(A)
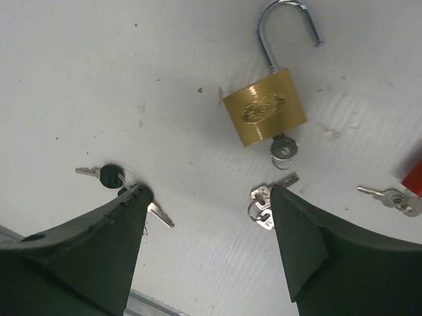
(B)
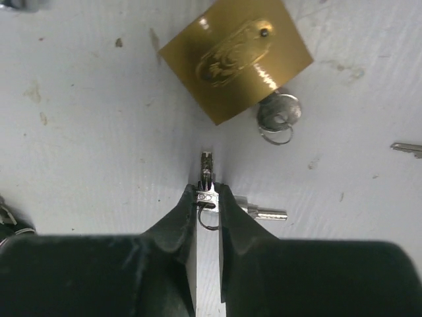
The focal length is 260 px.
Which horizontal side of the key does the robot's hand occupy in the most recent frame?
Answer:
left
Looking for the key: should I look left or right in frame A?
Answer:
left
